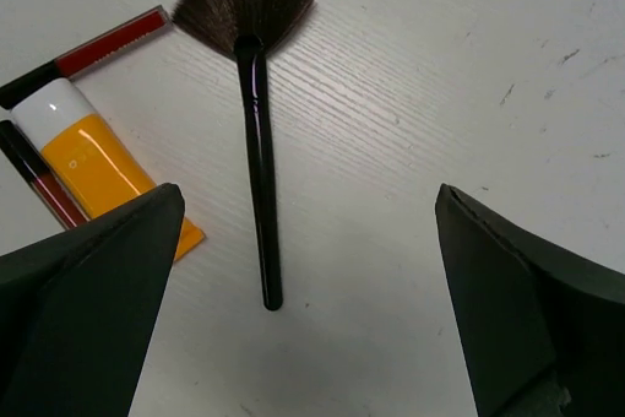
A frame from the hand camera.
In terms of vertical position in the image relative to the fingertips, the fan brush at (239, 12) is further up.
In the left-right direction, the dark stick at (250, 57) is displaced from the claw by 3.8 cm left.
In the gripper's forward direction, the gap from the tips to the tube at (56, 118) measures 8.6 cm.
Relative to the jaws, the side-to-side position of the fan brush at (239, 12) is 4.3 cm left.
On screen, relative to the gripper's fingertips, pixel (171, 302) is lower.
